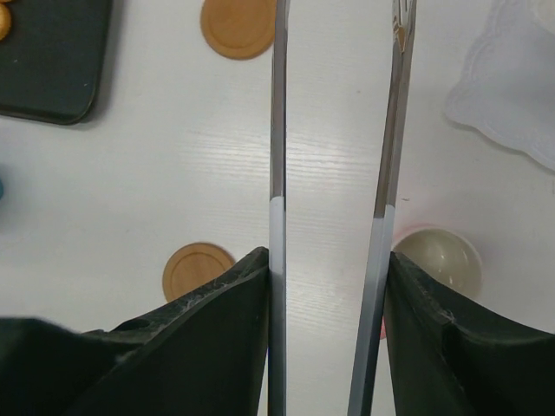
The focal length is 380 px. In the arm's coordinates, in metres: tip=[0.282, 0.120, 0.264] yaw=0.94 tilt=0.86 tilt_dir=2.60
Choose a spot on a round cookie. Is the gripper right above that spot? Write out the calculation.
Round cookie: at (236, 21)
Spot straight below the gripper: (356, 217)
Offset right in the picture ≈ -0.134 m
Offset up in the picture ≈ 0.216 m
Picture right, in the arm's axes = (cos(yaw), sin(yaw)) = (cos(0.94), sin(0.94)) = (0.590, 0.808)
Picture up, in the arm's axes = (-sin(yaw), cos(yaw)) = (-0.808, 0.590)
Move = offset right * picture right + offset up * picture up = -0.134 * (0.590, 0.808) + 0.216 * (-0.808, 0.590) = (-0.254, 0.019) m
New position = tip + move = (0.282, 0.120) + (-0.254, 0.019) = (0.028, 0.139) m
Distance to move = sqrt((-0.254)^2 + 0.019^2) = 0.255 m
Lined up (within 0.02 m)? 0.255 >= 0.02, so no
